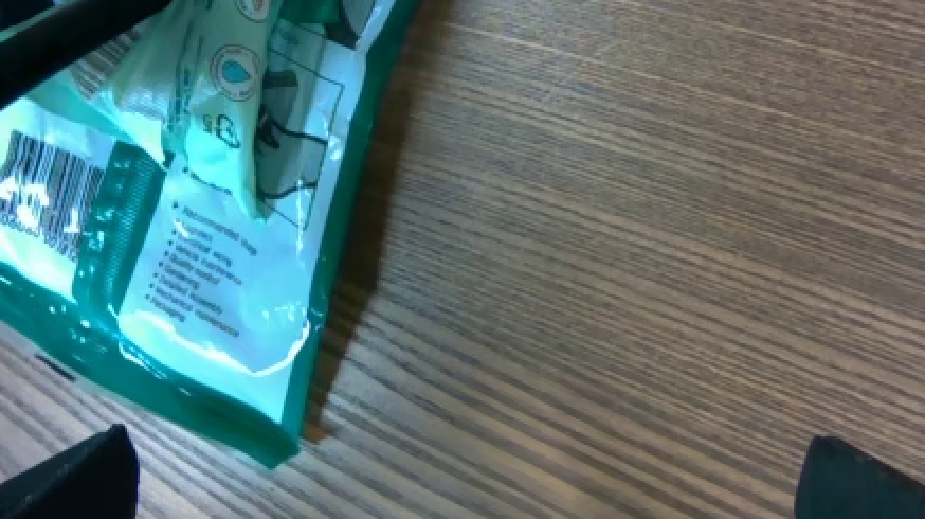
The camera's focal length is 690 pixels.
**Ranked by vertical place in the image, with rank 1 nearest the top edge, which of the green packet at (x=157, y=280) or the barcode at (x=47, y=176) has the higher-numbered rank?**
the green packet

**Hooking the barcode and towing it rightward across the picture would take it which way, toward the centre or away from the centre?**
toward the centre

